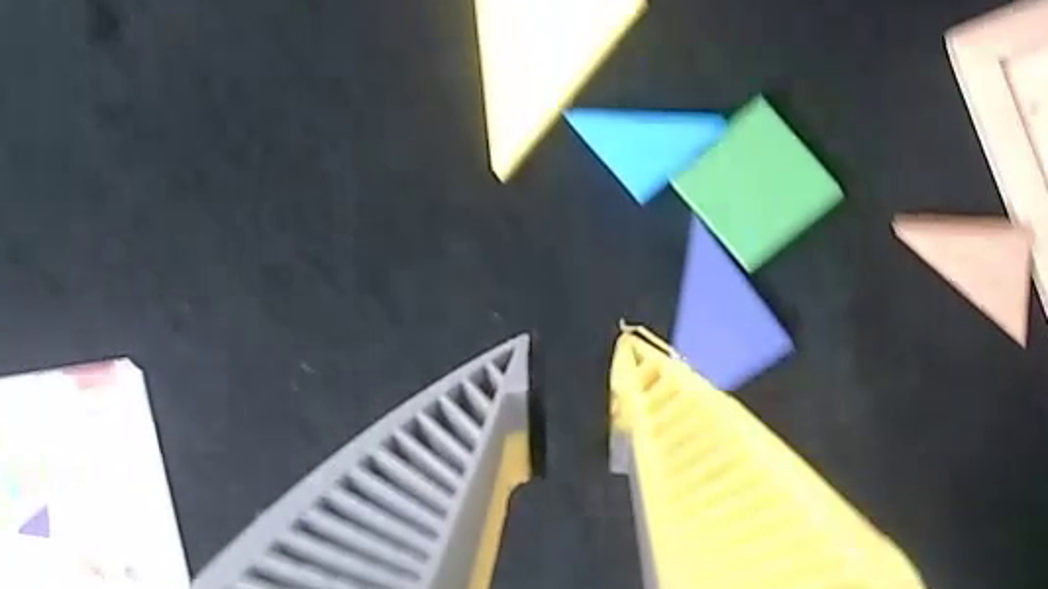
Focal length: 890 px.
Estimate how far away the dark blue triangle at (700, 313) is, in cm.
26.6
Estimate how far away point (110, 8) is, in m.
0.29
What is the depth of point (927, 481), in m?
0.27
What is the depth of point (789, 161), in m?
0.25
